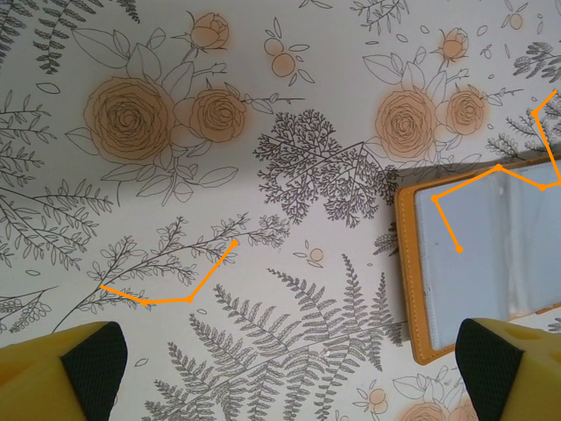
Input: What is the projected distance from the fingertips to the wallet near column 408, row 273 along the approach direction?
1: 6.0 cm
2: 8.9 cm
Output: 2
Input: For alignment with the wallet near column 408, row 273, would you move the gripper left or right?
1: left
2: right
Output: 2
